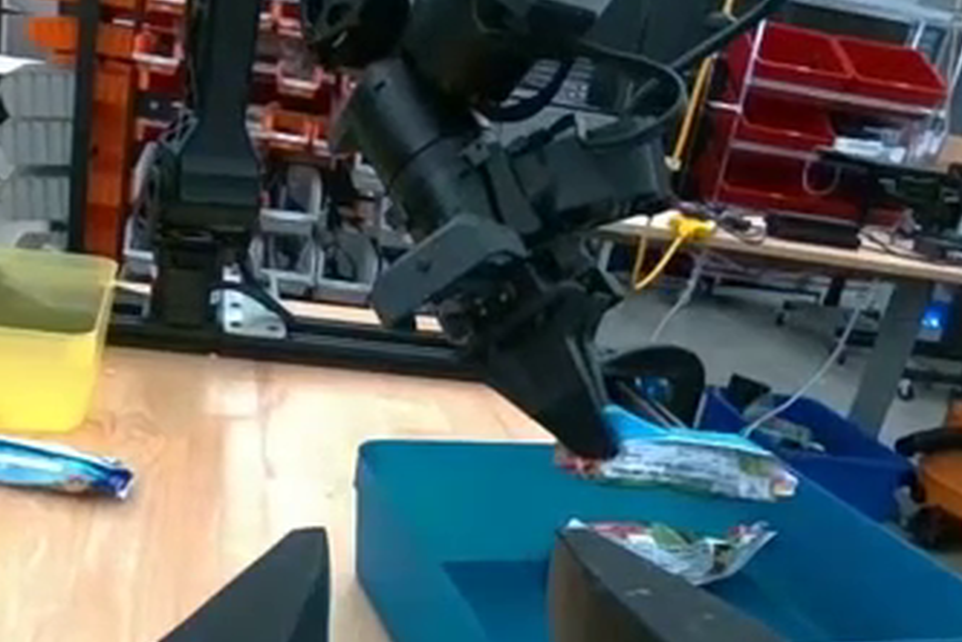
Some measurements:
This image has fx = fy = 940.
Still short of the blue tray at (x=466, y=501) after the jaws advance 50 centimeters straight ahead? No.
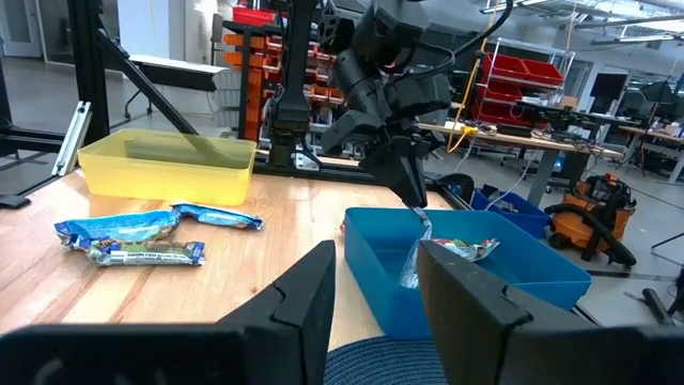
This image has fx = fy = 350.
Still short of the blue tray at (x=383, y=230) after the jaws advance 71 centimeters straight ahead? No.
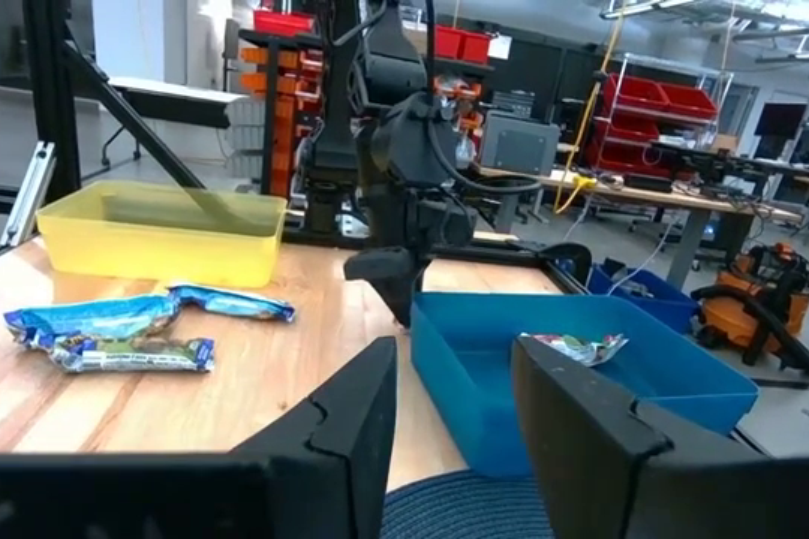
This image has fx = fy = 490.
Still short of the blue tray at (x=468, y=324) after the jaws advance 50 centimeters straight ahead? No.
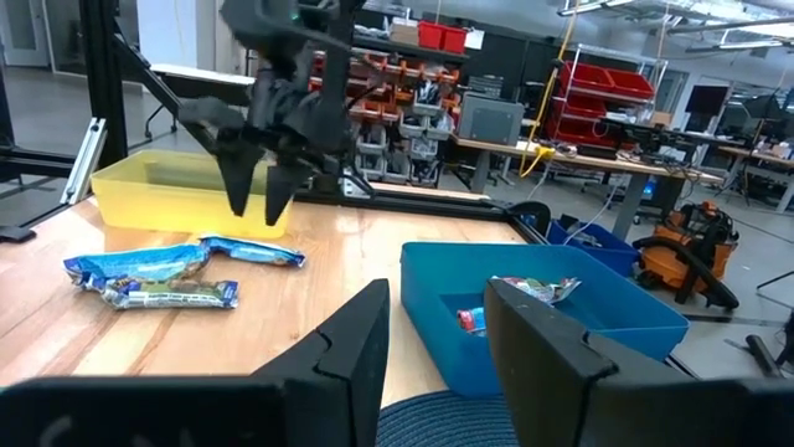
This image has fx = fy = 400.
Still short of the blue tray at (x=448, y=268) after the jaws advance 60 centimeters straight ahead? No.
